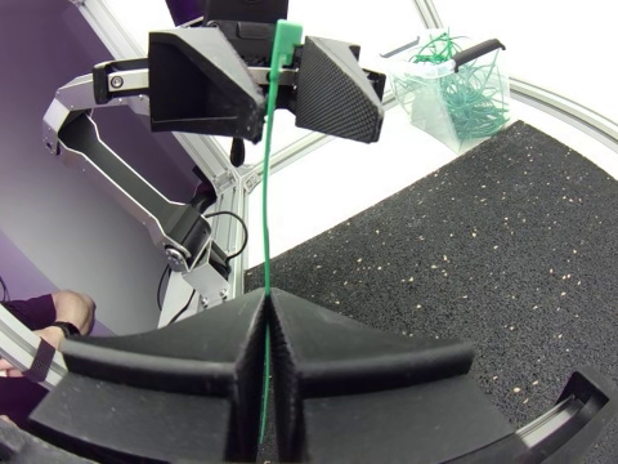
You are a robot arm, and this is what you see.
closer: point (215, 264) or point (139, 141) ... point (215, 264)
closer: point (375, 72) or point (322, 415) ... point (322, 415)
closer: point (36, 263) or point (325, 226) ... point (325, 226)
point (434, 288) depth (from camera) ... 31.3 centimeters
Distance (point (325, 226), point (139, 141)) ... 251.3 centimeters
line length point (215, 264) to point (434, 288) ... 32.9 centimeters
